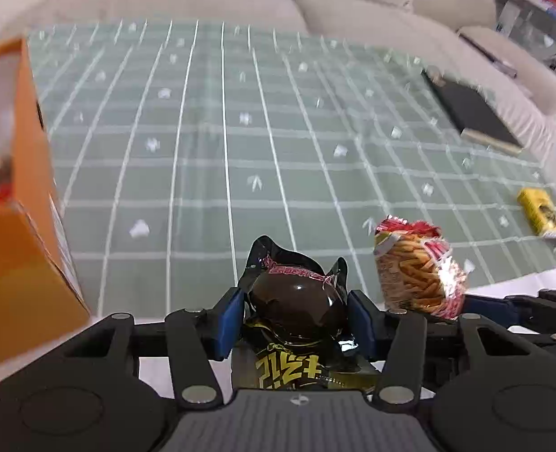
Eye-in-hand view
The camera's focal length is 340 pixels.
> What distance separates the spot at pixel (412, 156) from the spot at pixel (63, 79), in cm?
45.8 centimetres
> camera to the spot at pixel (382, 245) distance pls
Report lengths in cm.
18.7 centimetres
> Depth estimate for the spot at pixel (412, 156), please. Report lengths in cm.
36.7 centimetres
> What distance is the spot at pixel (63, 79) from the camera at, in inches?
13.6 inches
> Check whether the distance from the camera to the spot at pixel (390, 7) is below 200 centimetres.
Yes
